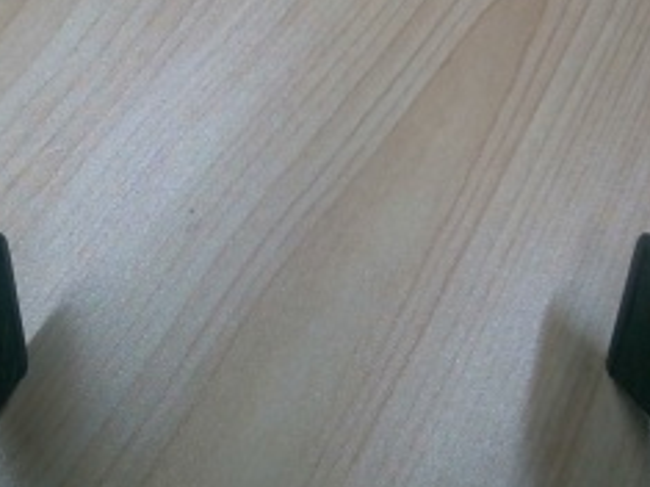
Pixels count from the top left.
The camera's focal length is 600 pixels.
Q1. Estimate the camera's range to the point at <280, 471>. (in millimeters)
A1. 88mm

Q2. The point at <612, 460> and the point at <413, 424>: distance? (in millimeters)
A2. 30mm

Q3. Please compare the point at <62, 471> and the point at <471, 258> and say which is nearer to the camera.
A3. The point at <62, 471>

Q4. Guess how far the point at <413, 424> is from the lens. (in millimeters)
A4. 92mm

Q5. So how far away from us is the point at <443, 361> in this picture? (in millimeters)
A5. 97mm

